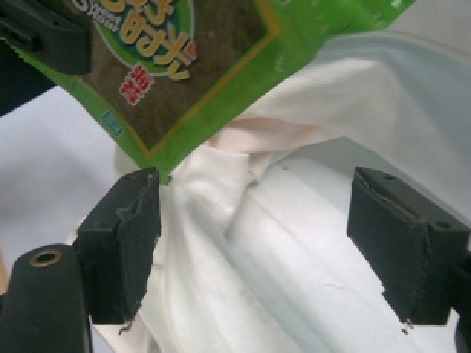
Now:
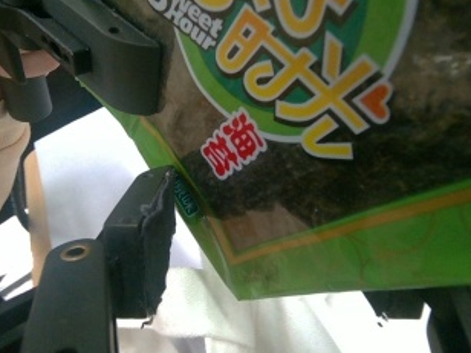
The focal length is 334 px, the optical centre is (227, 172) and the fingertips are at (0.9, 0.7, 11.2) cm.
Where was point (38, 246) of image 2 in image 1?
out of view
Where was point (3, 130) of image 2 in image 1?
out of view
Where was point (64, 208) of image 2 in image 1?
[1, 194]
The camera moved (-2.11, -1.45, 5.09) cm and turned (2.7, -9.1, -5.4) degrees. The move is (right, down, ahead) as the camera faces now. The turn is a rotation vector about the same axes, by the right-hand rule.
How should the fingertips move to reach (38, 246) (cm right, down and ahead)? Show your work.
Same point in image 1: out of view, so can't triangulate
Depth by eye ≈ 29.3 cm
Right of the camera ≈ -16.7 cm
Down from the camera ≈ 6.6 cm
Offset = (right, down, depth) - fingertips = (-16.7, 6.6, 29.3) - (0.9, 0.7, 11.2) = (-17.6, 5.9, 18.1) cm
Between the fingers? no
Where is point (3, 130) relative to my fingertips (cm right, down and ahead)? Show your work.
Same point in image 1: out of view, so can't triangulate
Depth by eye ≈ 21.9 cm
Right of the camera = (x - centre x) · depth / focal length = (3 - 227) · 21.9 / 334 = -14.7 cm
Down from the camera = (y - centre y) · depth / focal length = (130 - 172) · 21.9 / 334 = -2.8 cm
Offset = (right, down, depth) - fingertips = (-14.7, -2.8, 21.9) - (0.9, 0.7, 11.2) = (-15.6, -3.5, 10.7) cm
Between the fingers? no
